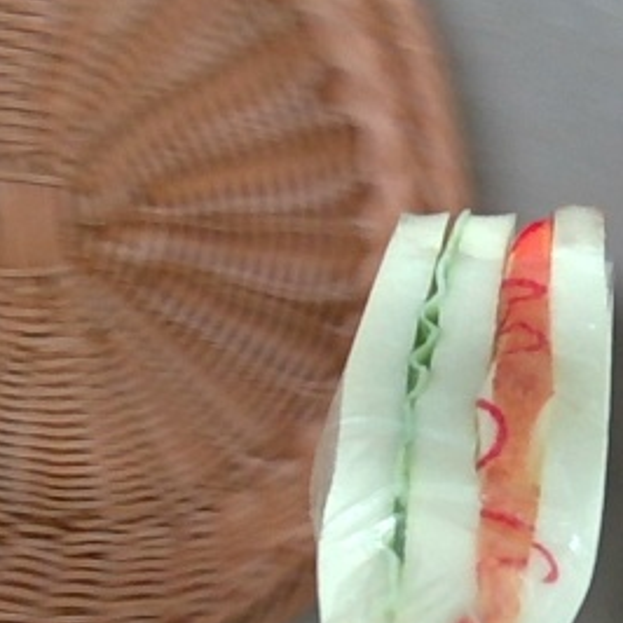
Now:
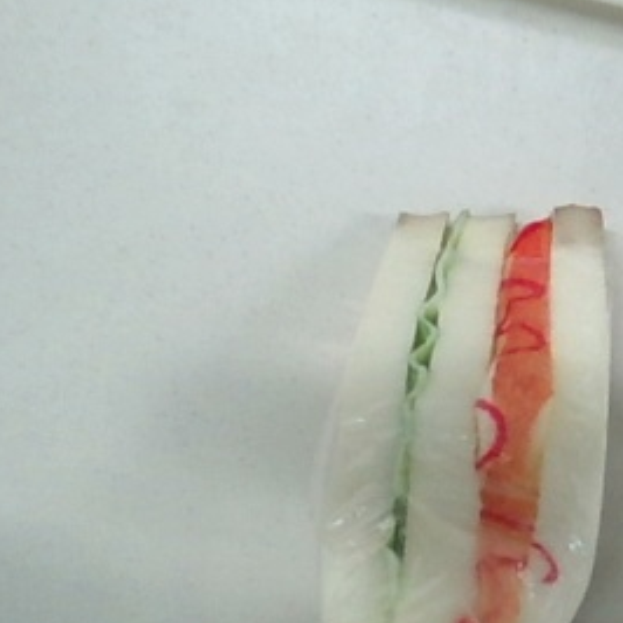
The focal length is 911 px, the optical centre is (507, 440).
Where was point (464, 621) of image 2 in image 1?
moved
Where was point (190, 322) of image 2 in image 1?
out of view
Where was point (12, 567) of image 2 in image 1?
out of view
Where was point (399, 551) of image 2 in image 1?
moved
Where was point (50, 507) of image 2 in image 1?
out of view
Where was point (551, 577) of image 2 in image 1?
moved
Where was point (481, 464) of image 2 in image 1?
moved
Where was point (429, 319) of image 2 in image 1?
moved
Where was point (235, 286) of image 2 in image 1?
out of view
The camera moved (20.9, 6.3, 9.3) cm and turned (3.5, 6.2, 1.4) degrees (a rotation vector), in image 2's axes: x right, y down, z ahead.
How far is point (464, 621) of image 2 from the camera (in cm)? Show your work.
In image 1: it moved, so can't triangulate
Depth ≈ 14.1 cm
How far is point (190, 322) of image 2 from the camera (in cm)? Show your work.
In image 1: out of view, so can't triangulate
Depth ≈ 22.1 cm
